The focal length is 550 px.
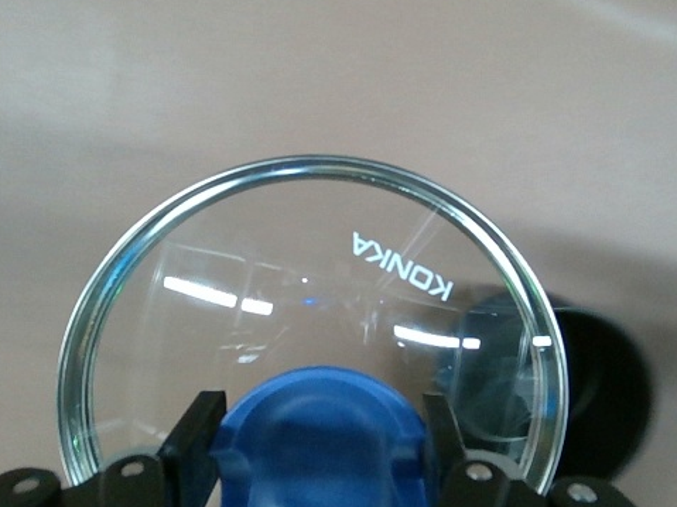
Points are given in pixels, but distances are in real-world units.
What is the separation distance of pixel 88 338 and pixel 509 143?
0.400m

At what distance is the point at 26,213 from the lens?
18.63 inches

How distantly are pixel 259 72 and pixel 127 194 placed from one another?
0.154 m

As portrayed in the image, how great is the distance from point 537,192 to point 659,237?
12.7 cm

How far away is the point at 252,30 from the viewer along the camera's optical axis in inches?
17.95

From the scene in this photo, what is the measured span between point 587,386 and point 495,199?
0.597 ft

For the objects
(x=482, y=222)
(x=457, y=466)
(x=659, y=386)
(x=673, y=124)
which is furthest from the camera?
(x=659, y=386)

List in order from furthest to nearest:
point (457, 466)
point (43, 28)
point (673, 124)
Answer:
point (673, 124)
point (43, 28)
point (457, 466)

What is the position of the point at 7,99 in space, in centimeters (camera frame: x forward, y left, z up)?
(45.8, 27.5, 12.9)

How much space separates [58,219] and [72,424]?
340 mm

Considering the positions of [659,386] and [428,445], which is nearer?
[428,445]

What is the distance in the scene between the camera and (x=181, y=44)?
45.6cm

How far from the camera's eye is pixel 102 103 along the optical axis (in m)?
0.461

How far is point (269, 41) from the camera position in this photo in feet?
1.502

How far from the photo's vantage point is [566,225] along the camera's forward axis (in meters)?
0.493

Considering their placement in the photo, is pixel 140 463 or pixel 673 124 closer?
pixel 140 463

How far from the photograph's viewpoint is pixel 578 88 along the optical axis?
1.555 feet

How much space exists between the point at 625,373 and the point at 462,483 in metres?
0.404

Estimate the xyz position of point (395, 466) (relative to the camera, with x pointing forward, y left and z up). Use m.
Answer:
(0.139, -0.014, -0.054)

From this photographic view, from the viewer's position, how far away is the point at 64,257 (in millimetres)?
480

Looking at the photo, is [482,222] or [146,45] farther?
[146,45]

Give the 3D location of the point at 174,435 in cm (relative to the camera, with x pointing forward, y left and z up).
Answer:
(13.5, 3.9, -4.4)

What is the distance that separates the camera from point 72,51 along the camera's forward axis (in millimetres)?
454
